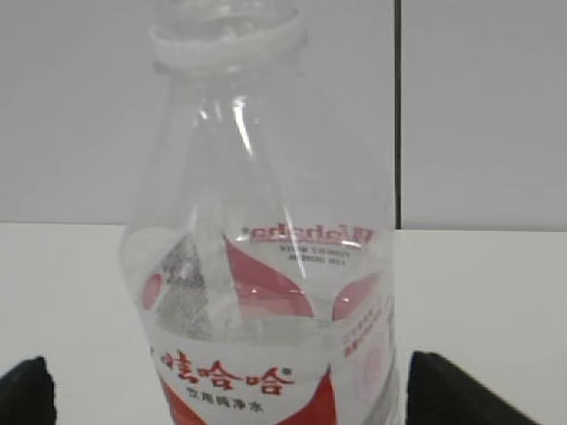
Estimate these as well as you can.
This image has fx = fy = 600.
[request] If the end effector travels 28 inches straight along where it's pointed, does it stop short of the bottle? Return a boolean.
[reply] False
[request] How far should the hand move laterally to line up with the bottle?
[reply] Right 2.5 inches.
